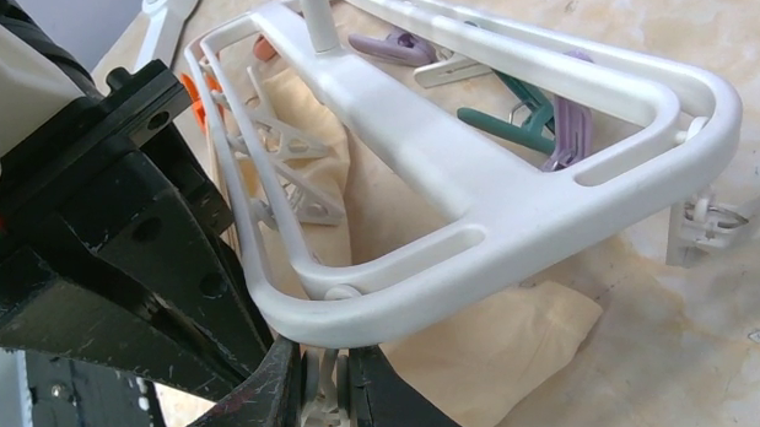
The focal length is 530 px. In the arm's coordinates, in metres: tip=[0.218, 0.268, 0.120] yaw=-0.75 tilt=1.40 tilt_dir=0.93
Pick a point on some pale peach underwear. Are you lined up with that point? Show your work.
Pale peach underwear: at (490, 338)
Spot straight below the gripper: (333, 340)
Offset right in the image ≈ 0.019 m
Offset up in the image ≈ 0.025 m
Image right, in the arm's axes = (cos(yaw), sin(yaw)) = (cos(-0.75), sin(-0.75)) = (0.732, -0.682)
Image up, in the arm's axes = (-sin(yaw), cos(yaw)) = (0.682, 0.732)
Move = offset right · image right + offset up · image up = 0.019 · (0.732, -0.682) + 0.025 · (0.682, 0.732) = (0.031, 0.005) m
Target = tip + move = (0.218, 0.268) + (0.031, 0.005) = (0.249, 0.273) m
Distance to move = √(0.031² + 0.005²) = 0.031 m
Lined up (within 0.02 m)? 0.031 ≥ 0.02, so no
